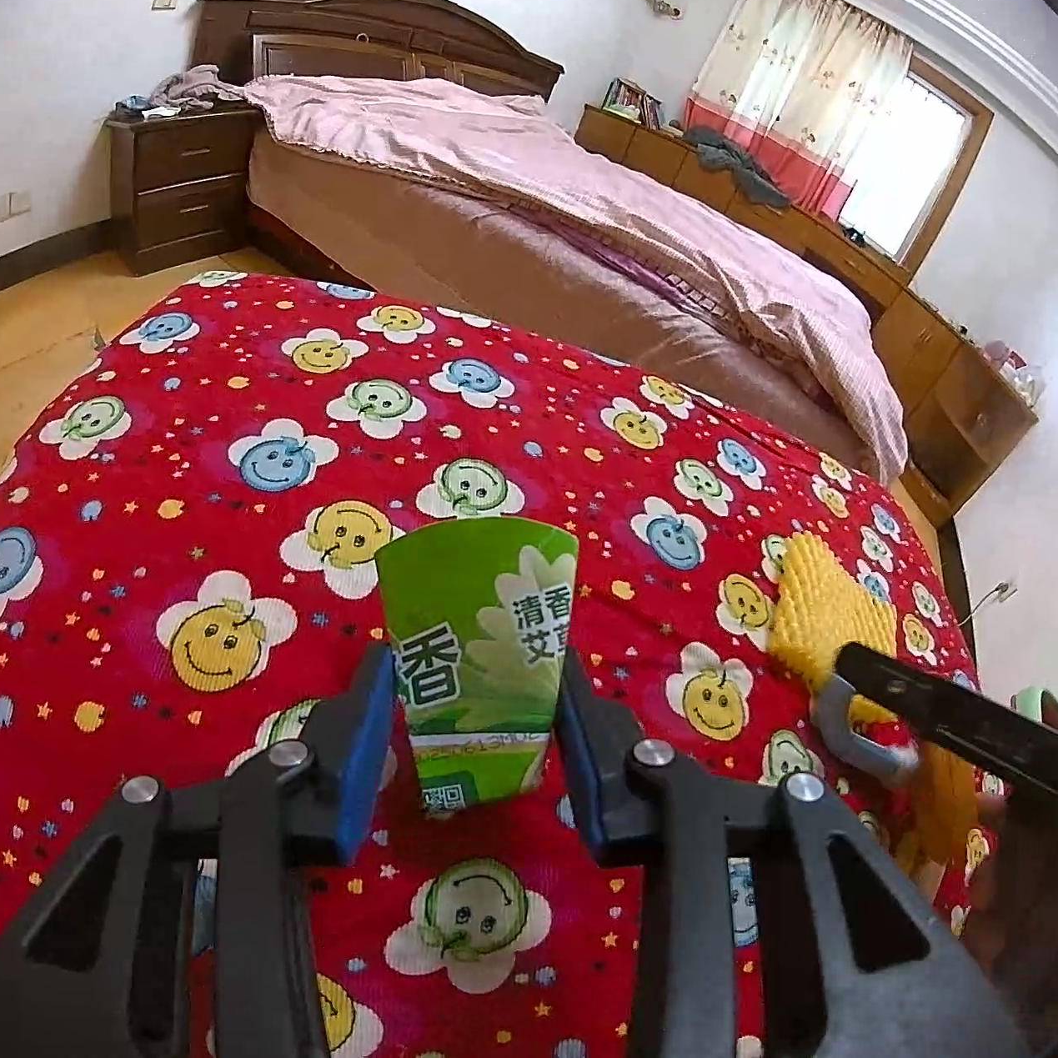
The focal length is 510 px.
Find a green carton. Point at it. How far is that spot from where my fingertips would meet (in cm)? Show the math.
Where the fingertips would meet: pixel (477, 659), depth ~ 13.1 cm
Green carton: pixel (477, 597), depth ~ 10.7 cm
Ahead = object depth - fingertip depth = 10.7 - 13.1 = -2.4 cm
Right of the fingertips ~ 0.0 cm
Down from the fingertips ~ -2.0 cm
Distance = sqrt(ahead**2 + right**2 + down**2) = sqrt((-2.4)**2 + 0.0**2 + (-2.0)**2) = 3.1 cm
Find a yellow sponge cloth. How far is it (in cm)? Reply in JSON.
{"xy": [824, 612], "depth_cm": 18.3}
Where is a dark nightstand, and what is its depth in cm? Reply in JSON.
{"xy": [176, 171], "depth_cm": 103.7}
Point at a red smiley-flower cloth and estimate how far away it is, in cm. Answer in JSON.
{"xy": [162, 578], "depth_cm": 13.3}
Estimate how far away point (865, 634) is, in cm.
18.4
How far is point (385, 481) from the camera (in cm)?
18.5
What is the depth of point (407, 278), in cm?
105.5
